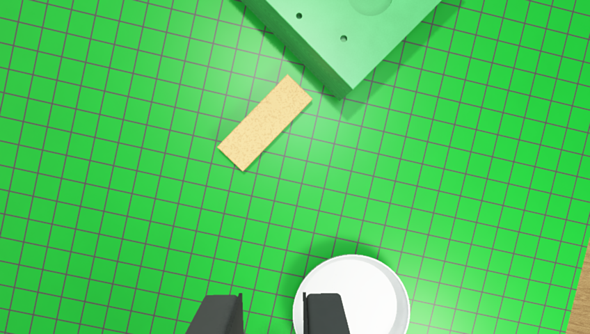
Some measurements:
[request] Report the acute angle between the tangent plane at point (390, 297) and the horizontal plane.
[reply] ~0 deg
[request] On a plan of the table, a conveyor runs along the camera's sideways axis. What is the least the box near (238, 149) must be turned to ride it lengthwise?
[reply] ~46 deg
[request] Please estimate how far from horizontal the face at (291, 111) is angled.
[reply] ~0 deg
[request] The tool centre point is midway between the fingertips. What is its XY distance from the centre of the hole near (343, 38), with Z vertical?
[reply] ~6.8 inches
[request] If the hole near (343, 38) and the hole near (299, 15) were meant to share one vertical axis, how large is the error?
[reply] ~1.7 inches
